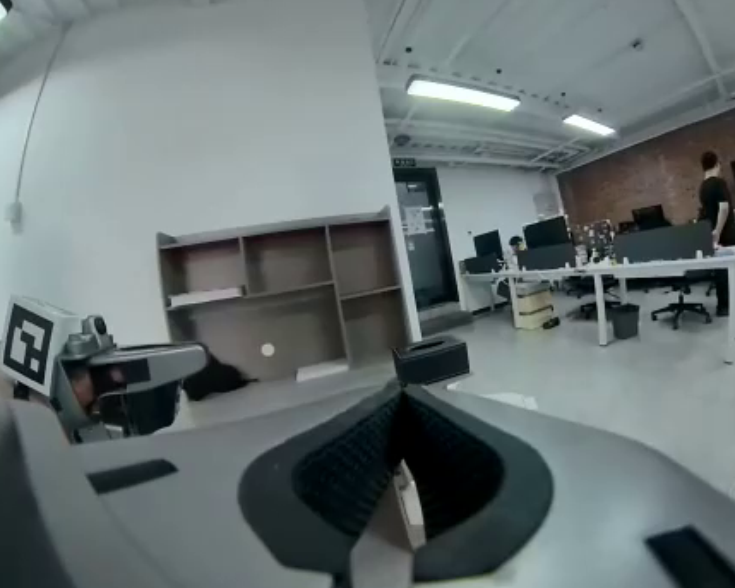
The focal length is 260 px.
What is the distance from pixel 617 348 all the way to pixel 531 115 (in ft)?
10.763

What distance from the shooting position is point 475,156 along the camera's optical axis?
3813mm

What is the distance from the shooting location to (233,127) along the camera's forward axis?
3.153 feet

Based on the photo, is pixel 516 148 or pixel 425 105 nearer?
pixel 425 105

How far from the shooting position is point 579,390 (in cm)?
147.9

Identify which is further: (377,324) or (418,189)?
(418,189)

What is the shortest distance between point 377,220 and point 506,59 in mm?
2462

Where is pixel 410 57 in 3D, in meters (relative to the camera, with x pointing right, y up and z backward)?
(0.323, 2.146, -1.763)

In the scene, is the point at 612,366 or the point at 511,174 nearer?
the point at 612,366

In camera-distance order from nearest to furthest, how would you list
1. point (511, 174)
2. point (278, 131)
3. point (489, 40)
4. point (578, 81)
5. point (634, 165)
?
point (278, 131)
point (489, 40)
point (578, 81)
point (634, 165)
point (511, 174)

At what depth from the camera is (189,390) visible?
2.896 feet

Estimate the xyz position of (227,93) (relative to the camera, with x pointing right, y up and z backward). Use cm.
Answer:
(-69.0, 89.5, -93.7)

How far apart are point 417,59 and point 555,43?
1.409m

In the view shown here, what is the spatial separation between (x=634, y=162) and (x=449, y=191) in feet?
11.497

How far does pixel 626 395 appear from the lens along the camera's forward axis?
1187 millimetres

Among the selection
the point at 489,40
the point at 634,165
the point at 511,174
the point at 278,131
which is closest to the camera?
the point at 278,131

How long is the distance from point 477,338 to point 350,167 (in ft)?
9.395

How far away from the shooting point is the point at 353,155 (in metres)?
1.092

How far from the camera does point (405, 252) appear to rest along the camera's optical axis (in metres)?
1.171

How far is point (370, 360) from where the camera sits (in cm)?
107.0

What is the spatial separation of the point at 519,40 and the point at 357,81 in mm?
1882

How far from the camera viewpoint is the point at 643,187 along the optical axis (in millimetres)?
2674

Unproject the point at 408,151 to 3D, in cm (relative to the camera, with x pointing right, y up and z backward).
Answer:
(59.3, 218.4, -356.5)
